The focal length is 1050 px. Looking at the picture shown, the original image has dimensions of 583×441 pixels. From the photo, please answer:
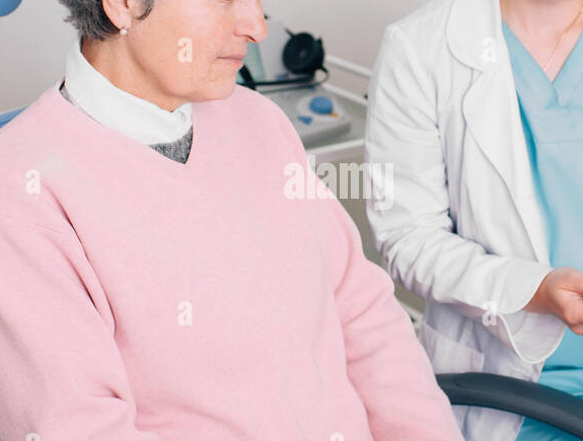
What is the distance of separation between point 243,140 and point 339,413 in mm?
353

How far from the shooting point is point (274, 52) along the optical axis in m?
2.16

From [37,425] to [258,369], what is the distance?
256 millimetres

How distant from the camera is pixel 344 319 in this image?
4.52 feet

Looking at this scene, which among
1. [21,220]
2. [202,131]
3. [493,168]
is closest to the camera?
[21,220]

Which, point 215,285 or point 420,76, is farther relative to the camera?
point 420,76

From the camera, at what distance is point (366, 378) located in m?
1.36

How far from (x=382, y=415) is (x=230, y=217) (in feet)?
1.10

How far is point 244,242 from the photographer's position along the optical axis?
3.96 feet

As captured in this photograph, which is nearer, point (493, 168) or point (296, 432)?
point (296, 432)

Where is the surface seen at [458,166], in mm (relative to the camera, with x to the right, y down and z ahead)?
(256, -82, 1600)

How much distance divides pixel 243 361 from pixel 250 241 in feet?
0.46

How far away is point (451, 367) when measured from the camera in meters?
1.62

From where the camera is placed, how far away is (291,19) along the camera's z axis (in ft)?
8.21

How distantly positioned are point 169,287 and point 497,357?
0.62 metres

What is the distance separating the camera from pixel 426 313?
1678mm

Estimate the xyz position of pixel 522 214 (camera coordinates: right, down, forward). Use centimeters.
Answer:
(34, -1, 154)

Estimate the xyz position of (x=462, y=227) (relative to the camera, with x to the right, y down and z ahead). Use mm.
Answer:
(267, 11, 1631)

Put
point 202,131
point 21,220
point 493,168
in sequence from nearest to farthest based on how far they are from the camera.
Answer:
1. point 21,220
2. point 202,131
3. point 493,168

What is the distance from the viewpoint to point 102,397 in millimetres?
1054

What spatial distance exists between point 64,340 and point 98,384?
59 millimetres

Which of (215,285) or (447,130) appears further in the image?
(447,130)

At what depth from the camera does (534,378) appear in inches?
59.9
